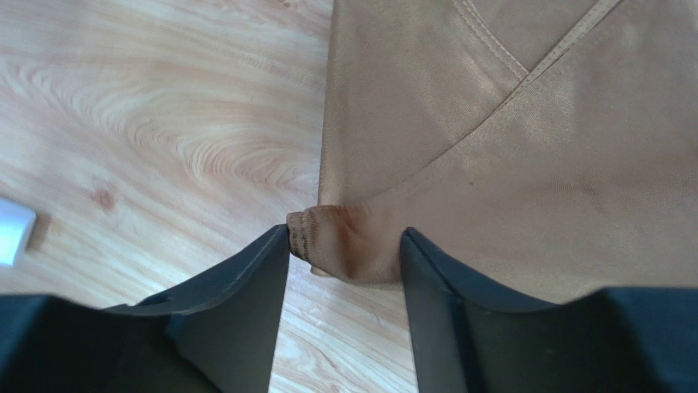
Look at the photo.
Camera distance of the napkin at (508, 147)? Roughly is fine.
About 0.19 m.

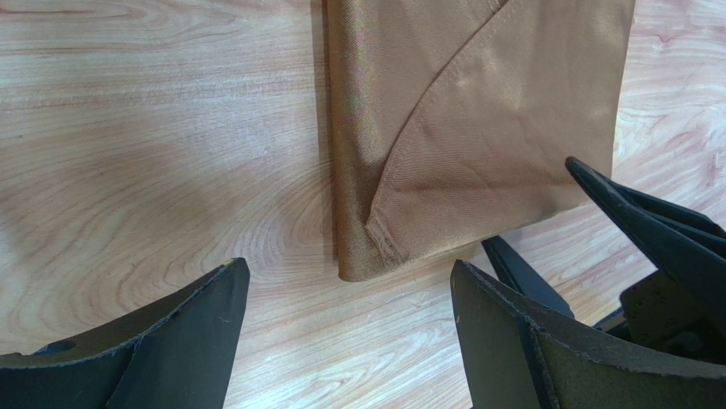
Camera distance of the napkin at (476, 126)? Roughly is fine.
About 0.22 m.

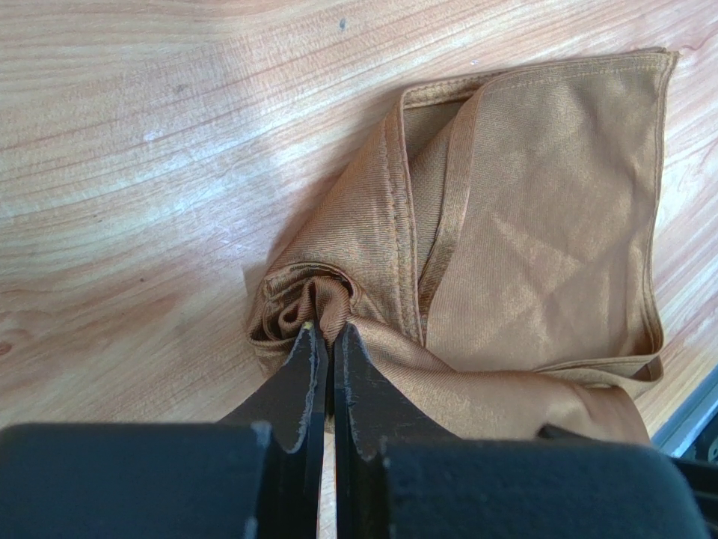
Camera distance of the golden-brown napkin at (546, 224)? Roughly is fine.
About 0.23 m.

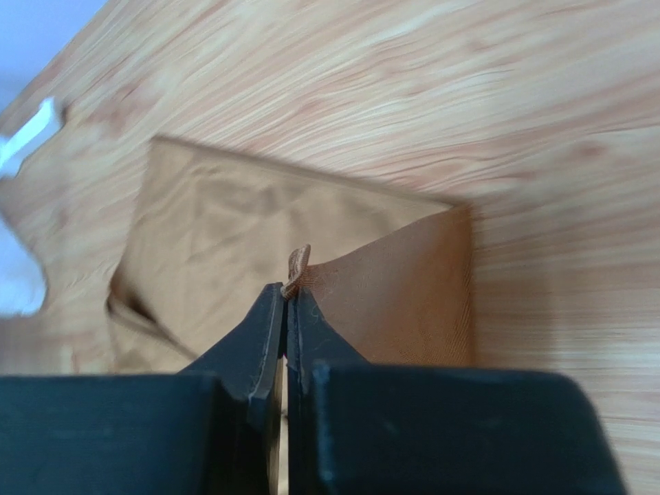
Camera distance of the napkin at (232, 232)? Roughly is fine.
About 0.35 m.

